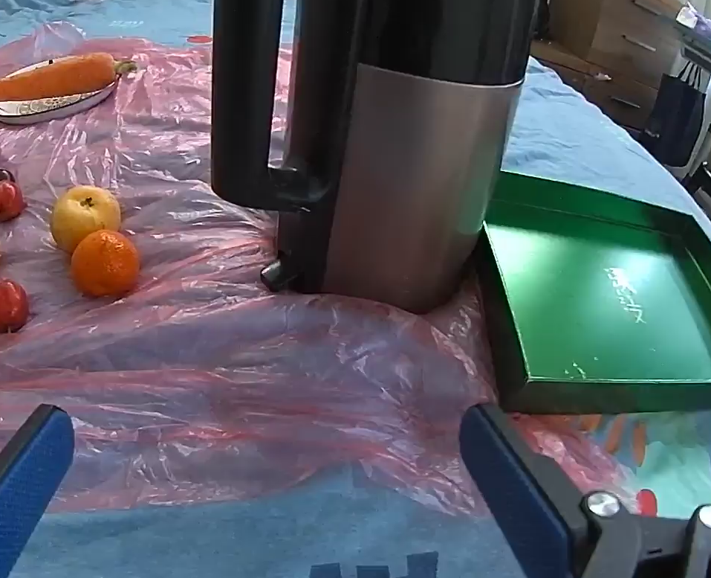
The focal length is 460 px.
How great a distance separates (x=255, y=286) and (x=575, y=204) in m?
0.32

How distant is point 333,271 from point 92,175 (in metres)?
0.23

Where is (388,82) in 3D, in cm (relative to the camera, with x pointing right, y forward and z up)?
(1.8, 19.4, 9.3)

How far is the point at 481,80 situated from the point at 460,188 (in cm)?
6.3

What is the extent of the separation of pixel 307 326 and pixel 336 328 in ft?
0.05

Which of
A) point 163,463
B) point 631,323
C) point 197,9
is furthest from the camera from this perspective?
point 197,9

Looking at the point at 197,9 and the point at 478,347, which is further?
the point at 197,9

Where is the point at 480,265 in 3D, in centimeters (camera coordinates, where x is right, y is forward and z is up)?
(8.9, 31.4, 1.5)

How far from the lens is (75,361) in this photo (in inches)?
8.61

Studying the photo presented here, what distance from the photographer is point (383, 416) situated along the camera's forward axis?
0.762 feet

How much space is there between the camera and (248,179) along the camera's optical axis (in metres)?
0.20

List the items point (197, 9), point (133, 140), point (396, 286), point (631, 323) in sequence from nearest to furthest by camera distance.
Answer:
point (396, 286)
point (631, 323)
point (133, 140)
point (197, 9)

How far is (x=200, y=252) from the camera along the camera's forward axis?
296 millimetres

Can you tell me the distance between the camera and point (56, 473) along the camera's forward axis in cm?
8.2

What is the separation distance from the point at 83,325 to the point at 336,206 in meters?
0.16

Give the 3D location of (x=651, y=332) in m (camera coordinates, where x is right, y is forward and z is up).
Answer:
(0.248, 0.318, -0.037)

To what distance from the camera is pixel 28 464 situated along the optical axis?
7.0cm

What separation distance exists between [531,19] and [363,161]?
0.12 meters

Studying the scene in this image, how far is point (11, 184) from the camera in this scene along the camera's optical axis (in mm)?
285

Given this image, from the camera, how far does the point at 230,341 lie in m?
0.25

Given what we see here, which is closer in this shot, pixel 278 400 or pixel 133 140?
pixel 278 400

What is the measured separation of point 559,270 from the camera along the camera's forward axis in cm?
35.0
